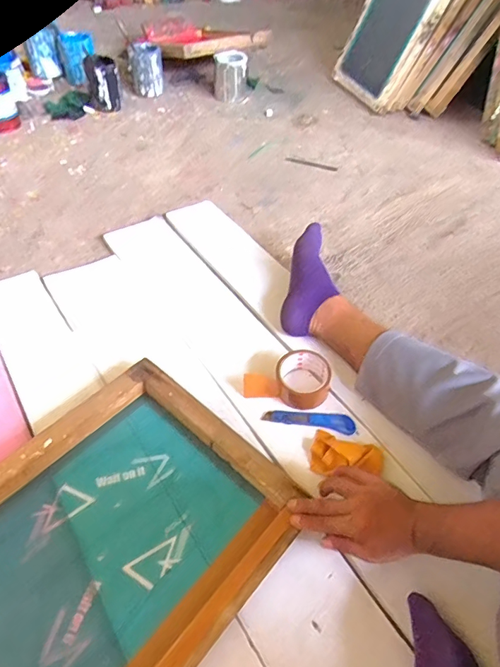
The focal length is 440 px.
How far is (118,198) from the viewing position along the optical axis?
106.0cm

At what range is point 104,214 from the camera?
1.023 meters

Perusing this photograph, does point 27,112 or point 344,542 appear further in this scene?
point 27,112

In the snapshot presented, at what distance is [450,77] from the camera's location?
1315mm

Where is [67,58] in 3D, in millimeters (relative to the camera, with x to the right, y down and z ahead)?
(-550, -826, 1325)

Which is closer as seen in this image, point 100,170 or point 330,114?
point 100,170

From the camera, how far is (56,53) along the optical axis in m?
1.322

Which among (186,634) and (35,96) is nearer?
(186,634)

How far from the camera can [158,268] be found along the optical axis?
3.040 feet

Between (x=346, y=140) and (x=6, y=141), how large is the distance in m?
0.951

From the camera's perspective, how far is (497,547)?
0.488 metres

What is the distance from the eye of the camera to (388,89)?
1292 mm

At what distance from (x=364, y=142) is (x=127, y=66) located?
0.746 meters

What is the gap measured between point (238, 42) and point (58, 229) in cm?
81.2

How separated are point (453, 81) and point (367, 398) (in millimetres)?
1109

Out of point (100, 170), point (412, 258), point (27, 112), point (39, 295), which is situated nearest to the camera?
point (39, 295)

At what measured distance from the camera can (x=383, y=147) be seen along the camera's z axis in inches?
50.57

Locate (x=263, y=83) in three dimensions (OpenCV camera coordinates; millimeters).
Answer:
(43, -819, 1440)

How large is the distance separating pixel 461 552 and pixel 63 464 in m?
0.536

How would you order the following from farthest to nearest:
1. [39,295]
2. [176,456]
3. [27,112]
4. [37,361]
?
[27,112], [39,295], [37,361], [176,456]

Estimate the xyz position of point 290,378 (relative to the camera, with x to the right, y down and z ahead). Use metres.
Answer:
(0.072, 0.079, 0.781)

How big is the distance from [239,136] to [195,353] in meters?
0.784

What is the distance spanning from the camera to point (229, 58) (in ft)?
4.307
